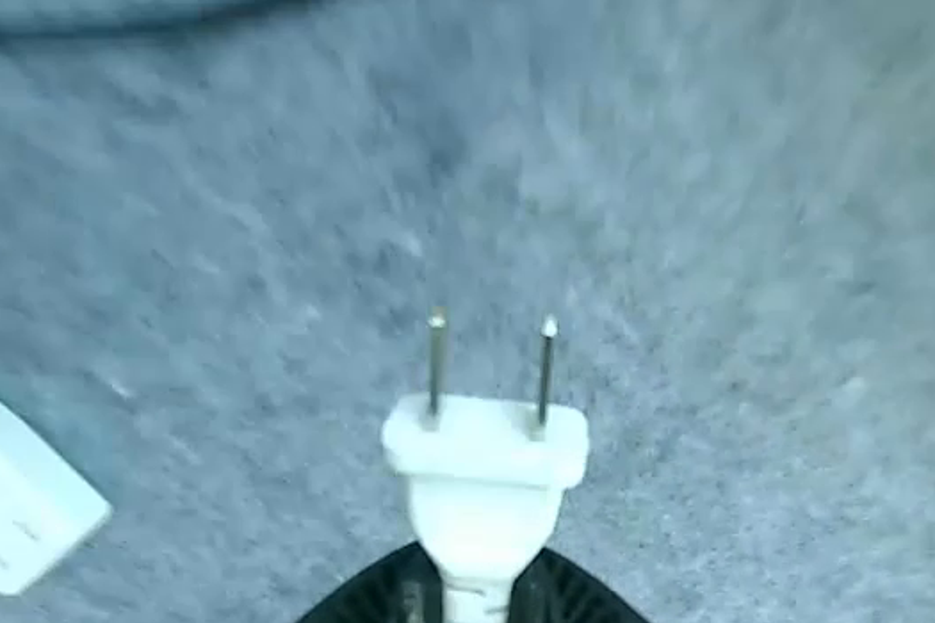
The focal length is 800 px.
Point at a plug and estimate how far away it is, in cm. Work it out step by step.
Pixel: (481, 460)
Opposite edges: (408, 502), (588, 450)
Span in the image = √((588 − 408)² + (502 − 450)²) = 187 px
Real span ≈ 2.8 cm
Depth = focal length × real span ÷ span in the image = 800 × 2.8 ÷ 187 = 12.0 cm
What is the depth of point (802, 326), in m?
0.198
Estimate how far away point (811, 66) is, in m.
0.173
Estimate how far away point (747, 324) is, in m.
0.198
